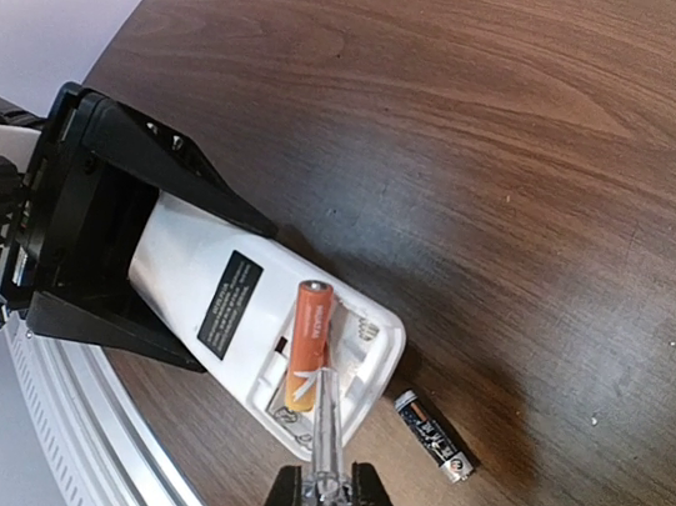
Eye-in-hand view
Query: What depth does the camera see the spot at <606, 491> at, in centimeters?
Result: about 11.9 centimeters
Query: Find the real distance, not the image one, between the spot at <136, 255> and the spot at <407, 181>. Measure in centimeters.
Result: about 13.0 centimeters
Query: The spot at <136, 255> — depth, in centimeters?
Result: about 17.2 centimeters
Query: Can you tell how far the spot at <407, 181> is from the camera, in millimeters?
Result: about 200 millimeters
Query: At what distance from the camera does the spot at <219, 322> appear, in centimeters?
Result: about 14.4 centimeters
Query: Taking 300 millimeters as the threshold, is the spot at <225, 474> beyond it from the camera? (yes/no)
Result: no
